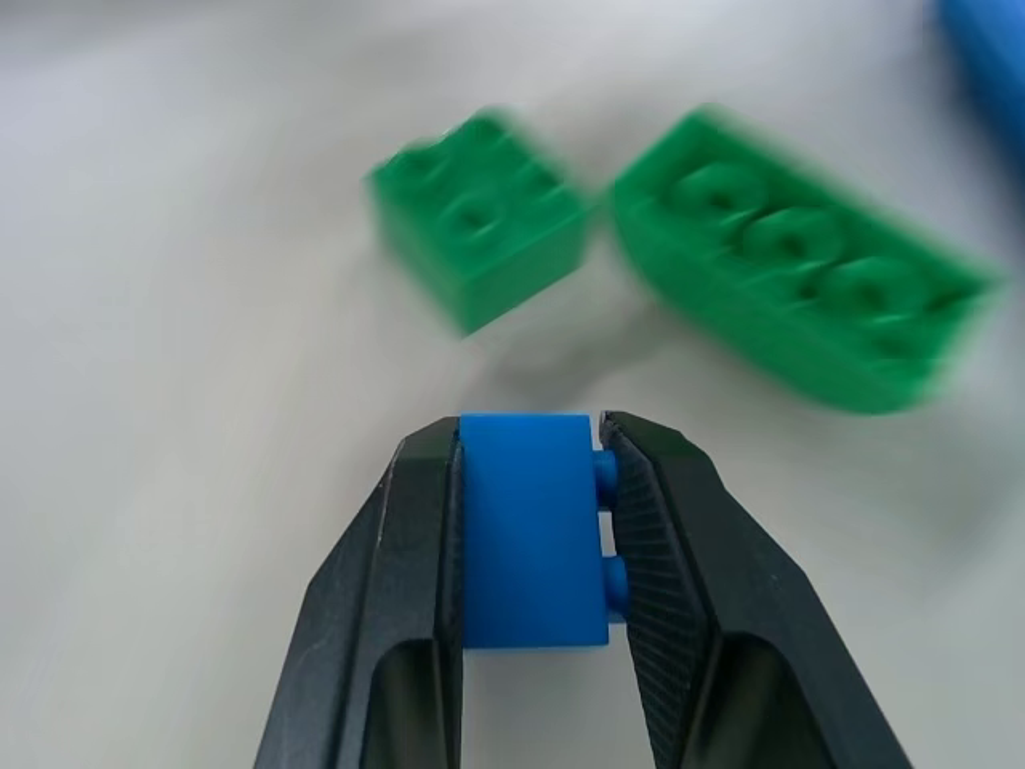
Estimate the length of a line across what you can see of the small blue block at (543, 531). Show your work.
Actual size ≈ 3.2 cm
Opposite edges: (542, 414), (545, 648)
Size in the image = √((545 - 542)² + (648 - 414)²) = 234 px
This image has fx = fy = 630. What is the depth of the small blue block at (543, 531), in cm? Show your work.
Distance from the camera = focal length × actual size / size in the image = 630 × 3.2 / 234 = 8.6 cm
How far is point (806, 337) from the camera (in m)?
0.105
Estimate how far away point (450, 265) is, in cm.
11.3
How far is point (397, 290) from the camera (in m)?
0.138
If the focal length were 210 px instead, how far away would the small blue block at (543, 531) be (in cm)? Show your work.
Distance from the camera = focal length × actual size / size in the image = 210 × 3.2 / 234 = 2.9 cm
